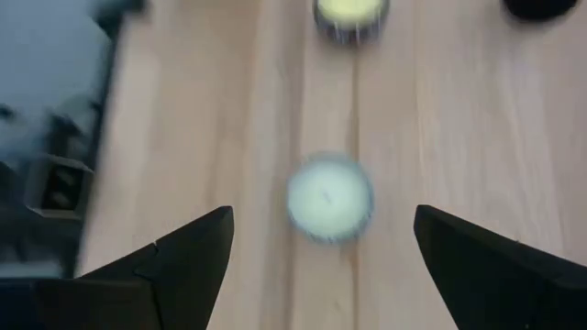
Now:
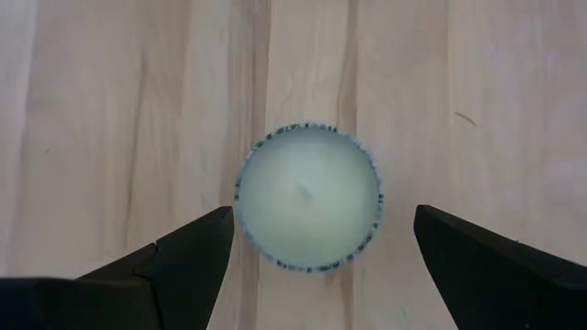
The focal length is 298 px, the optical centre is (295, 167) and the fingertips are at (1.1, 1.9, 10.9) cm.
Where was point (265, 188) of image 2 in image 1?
[303, 192]
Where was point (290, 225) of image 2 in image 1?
[318, 213]
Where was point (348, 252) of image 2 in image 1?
[352, 230]
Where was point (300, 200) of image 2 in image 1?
[324, 199]
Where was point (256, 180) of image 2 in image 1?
[298, 187]
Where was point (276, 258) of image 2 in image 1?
[309, 232]
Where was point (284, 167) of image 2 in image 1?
[315, 180]
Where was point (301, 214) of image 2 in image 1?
[325, 207]
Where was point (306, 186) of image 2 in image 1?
[327, 191]
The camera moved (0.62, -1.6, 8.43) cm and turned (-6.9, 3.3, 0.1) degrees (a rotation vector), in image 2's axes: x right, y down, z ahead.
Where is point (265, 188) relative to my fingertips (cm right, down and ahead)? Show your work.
Match in image 1: (303, 192)
Lens distortion: small
Without the rotation = (303, 192) rotated by (6.9, -3.3, -0.1) degrees = (286, 156)
Parallax in y = 156 − 188 = -32 px
Pixels from centre = 156 − 167 = -11 px
Depth = (focal length × move down − pixels from centre × move ahead) / parallax = (298 × (-1.6) − (-11) × 8.43) / (-32) = (-476.8 − (-92.73)) / (-32) = -384.07 / (-32) = 12.0 cm
Right of the camera = (x − centre x) × depth / focal length = (265 − 295) × 12.0 / 298 = -1.2 cm
Down from the camera = (y − centre y) × depth / focal length = (188 − 167) × 12.0 / 298 = 0.8 cm
From the fingertips = (right, down, depth) − fingertips = (-1.2, 0.8, 12.0) − (1.1, 1.9, 10.9) = (-2.3, -1.1, 1.1) cm
Would the fingertips close on that exact spot? maybe
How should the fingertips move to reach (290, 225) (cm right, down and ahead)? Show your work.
Match in image 1: (318, 213)
Lens distortion: small
Without the rotation = (318, 213) rotated by (6.9, -3.3, -0.1) degrees = (301, 177)
Parallax in y = 177 − 225 = -48 px
Pixels from centre = 177 − 167 = 10 px
Depth = (focal length × move down − pixels from centre × move ahead) / parallax = (298 × (-1.6) − 10 × 8.43) / (-48) = (-476.8 − 84.3) / (-48) = -561.1 / (-48) = 11.7 cm
Right of the camera = (x − centre x) × depth / focal length = (290 − 295) × 11.7 / 298 = -0.2 cm
Down from the camera = (y − centre y) × depth / focal length = (225 − 167) × 11.7 / 298 = 2.3 cm
From the fingertips = (right, down, depth) − fingertips = (-0.2, 2.3, 11.7) − (1.1, 1.9, 10.9) = (-1.3, 0.4, 0.8) cm
Would the fingertips close on that exact spot? maybe
